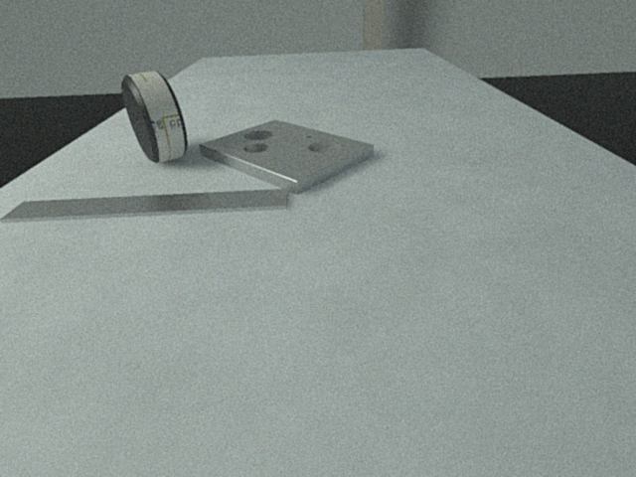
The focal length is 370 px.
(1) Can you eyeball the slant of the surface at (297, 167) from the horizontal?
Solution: 0 deg
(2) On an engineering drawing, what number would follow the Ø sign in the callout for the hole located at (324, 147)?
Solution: 3.3 cm
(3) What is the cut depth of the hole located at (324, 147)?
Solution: 0.5 cm
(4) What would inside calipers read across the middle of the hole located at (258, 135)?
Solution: 3.2 cm
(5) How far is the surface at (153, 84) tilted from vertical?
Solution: 57 deg
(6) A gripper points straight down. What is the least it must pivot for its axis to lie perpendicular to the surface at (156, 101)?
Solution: 57 deg
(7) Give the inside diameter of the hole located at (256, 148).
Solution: 2.6 cm
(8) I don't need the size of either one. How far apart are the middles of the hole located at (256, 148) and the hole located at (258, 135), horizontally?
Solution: 4.0 cm
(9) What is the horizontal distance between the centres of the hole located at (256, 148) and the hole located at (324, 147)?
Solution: 7.0 cm
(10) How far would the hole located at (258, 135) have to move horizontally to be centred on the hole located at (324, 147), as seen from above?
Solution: 8.5 cm
